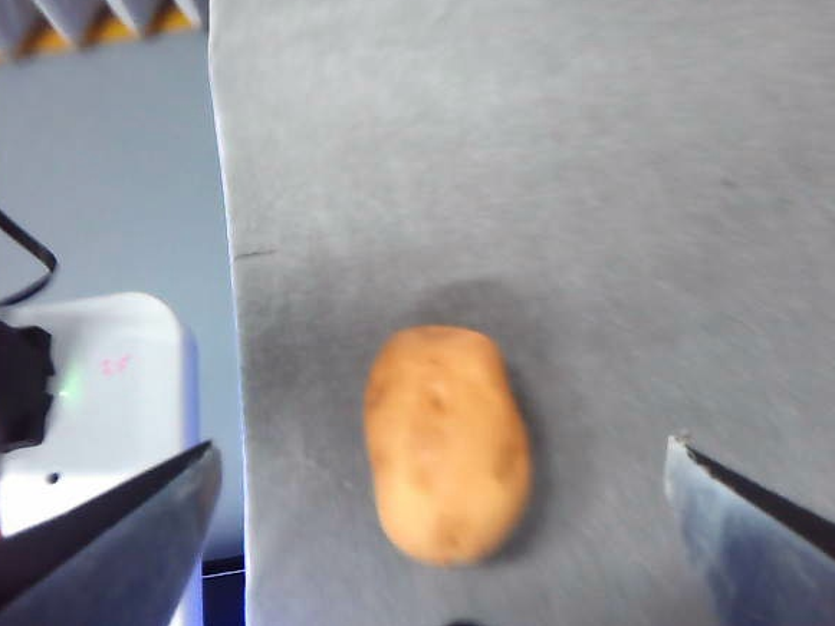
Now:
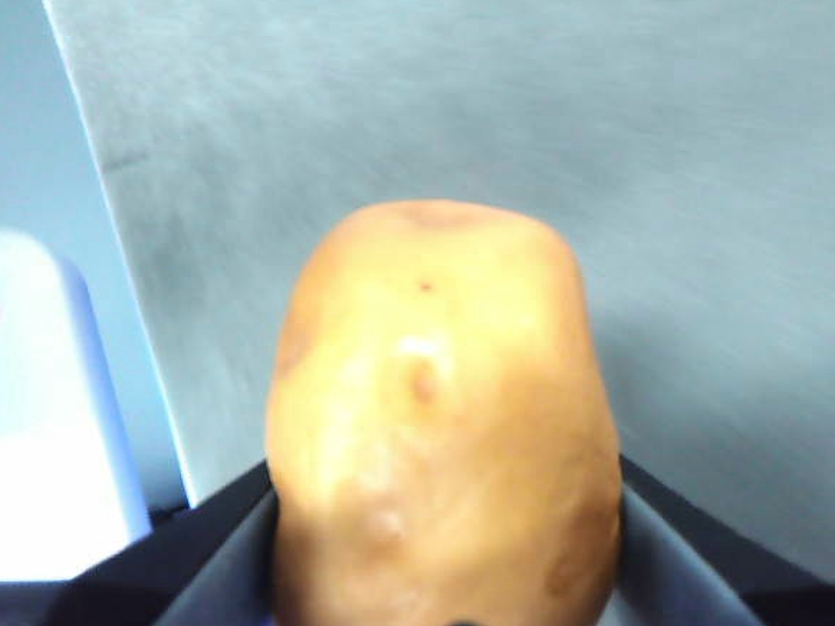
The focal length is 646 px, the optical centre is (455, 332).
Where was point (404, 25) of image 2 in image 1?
[502, 176]
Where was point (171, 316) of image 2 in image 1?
[265, 388]
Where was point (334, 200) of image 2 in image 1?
[419, 310]
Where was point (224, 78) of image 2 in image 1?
[347, 199]
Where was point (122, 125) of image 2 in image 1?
[258, 225]
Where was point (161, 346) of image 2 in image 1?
[252, 412]
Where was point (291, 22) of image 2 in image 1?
[409, 161]
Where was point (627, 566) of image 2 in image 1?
moved
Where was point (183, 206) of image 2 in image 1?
[293, 297]
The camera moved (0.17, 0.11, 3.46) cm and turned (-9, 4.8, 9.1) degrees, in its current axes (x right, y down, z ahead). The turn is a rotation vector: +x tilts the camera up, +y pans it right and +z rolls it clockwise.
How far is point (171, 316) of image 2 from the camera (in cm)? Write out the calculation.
Match in image 1: (265, 388)
Lens distortion: small
With the camera's turn undone = (265, 388) rotated by (9, -4.8, -9.1) degrees = (209, 321)
Disparity in x = 209 - 171 = 38 px
Pixels from centre = 209 - 455 = -246 px
Depth = (focal length * move right - pixels from centre * move ahead) / disparity = (646 * 0.17 - (-246) * 3.46) / 38 = (109.82 - (-851.16)) / 38 = 960.98 / 38 = 25.3 cm
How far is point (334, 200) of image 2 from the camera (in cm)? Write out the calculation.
Match in image 1: (419, 310)
Lens distortion: small
With the camera's turn undone = (419, 310) rotated by (9, -4.8, -9.1) degrees = (352, 217)
Disparity in x = 352 - 334 = 18 px
Pixels from centre = 352 - 455 = -103 px
Depth = (focal length * move right - pixels from centre * move ahead) / disparity = (646 * 0.17 - (-103) * 3.46) / 18 = (109.82 - (-356.38)) / 18 = 466.2 / 18 = 25.9 cm
